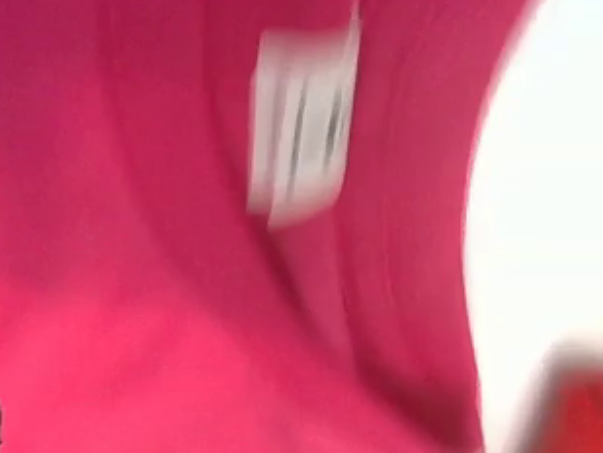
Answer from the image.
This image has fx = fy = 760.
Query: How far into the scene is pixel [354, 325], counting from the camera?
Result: Approx. 19.0 centimetres.
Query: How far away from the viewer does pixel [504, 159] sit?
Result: Approx. 17.9 centimetres.
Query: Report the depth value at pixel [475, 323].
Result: Approx. 20.7 centimetres.
